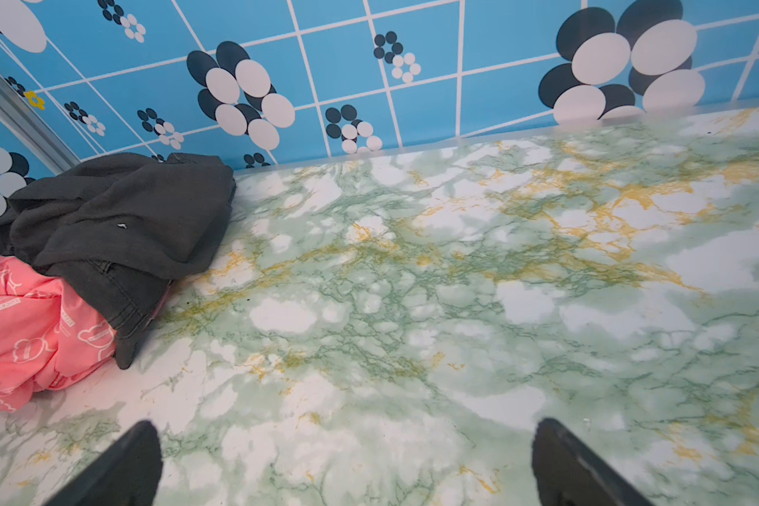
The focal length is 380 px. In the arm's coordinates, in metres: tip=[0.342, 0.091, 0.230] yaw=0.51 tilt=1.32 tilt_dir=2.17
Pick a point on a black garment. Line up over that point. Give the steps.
Black garment: pixel (120, 226)
Going straight down, the gripper lands: below the image
Offset right in the image ~ -0.307 m
Offset up in the image ~ 0.292 m
Image right, in the arm's axes = (cos(yaw), sin(yaw)) = (cos(0.51), sin(0.51)) = (0.873, 0.488)
Image up, in the arm's axes = (-sin(yaw), cos(yaw)) = (-0.488, 0.873)
Move = offset right * image right + offset up * image up = -0.307 * (0.873, 0.488) + 0.292 * (-0.488, 0.873) = (-0.411, 0.105) m
New position = tip + move = (0.342, 0.091) + (-0.411, 0.105) = (-0.069, 0.196) m
Length of the move = sqrt((-0.411)**2 + 0.105**2) = 0.424 m
Lined up to begin with (within 0.02 m)? 0.424 >= 0.02, so no
